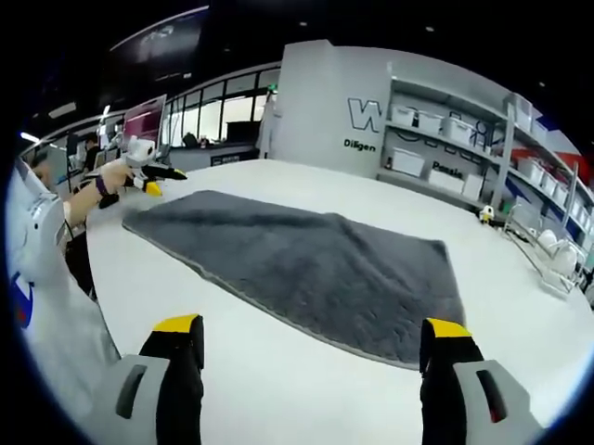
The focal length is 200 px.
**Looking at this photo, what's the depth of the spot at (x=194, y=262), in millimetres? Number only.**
263

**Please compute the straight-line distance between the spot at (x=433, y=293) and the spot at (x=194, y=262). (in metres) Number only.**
0.374

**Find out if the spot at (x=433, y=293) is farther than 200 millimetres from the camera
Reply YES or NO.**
YES

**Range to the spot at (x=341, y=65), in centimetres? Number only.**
208.3

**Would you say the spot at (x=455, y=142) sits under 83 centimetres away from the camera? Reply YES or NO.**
NO

